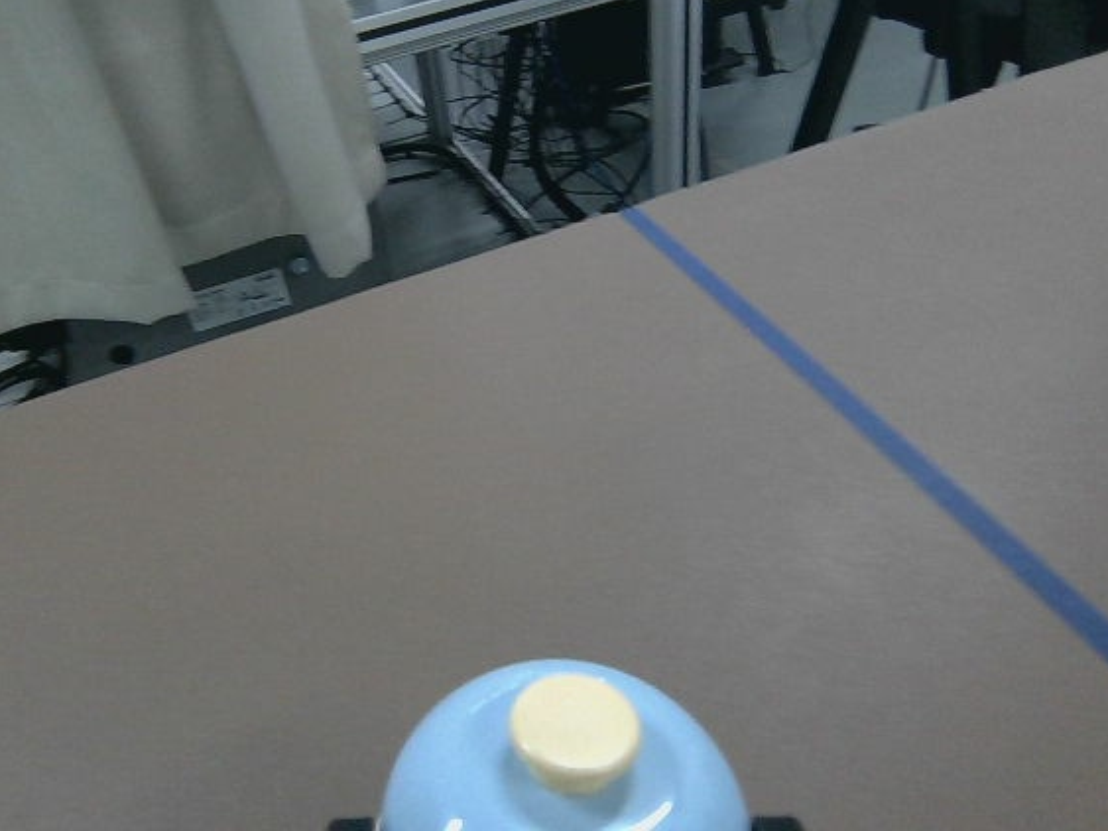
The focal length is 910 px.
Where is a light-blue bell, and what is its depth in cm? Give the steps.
Location: (544, 743)
Endpoints: (406, 745), (715, 745)
Size in the image = 715 - 406 = 309 px
Physical size ≈ 5.2 cm
Distance = focal length · physical size / size in the image = 910 · 5.2 / 309 = 15.3 cm
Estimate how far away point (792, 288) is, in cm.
37.6
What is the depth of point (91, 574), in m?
0.31
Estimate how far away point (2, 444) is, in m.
0.38
